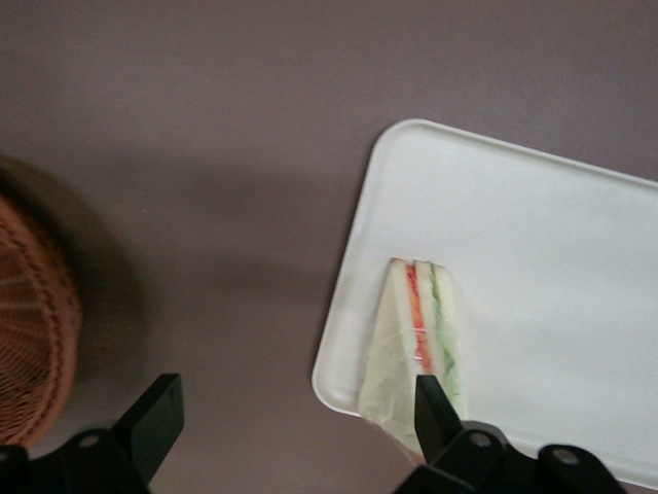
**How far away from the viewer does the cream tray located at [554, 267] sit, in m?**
Looks like 0.336 m.

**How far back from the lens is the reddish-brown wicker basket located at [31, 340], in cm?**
35.9 cm or so.

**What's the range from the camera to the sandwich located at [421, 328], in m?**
Around 0.313 m.

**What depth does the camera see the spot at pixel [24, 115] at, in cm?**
32.6 cm, roughly.

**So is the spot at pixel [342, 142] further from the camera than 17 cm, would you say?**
Yes.

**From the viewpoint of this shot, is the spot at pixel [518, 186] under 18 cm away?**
No.

